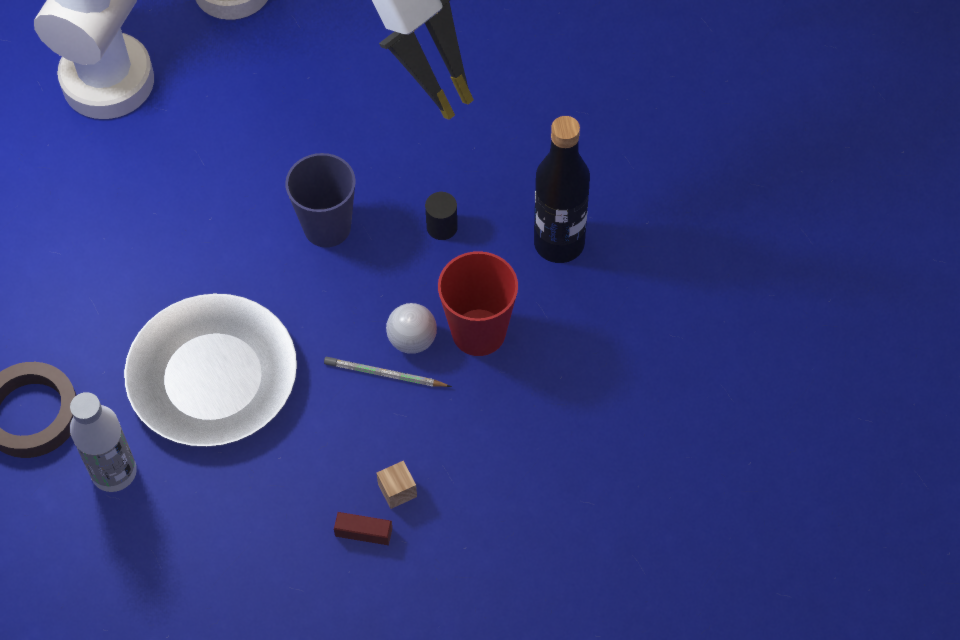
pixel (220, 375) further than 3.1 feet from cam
yes
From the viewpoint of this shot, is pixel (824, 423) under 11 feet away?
yes
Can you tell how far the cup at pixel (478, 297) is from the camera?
approximately 6.9 feet
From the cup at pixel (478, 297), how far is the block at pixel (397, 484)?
approximately 0.8 feet
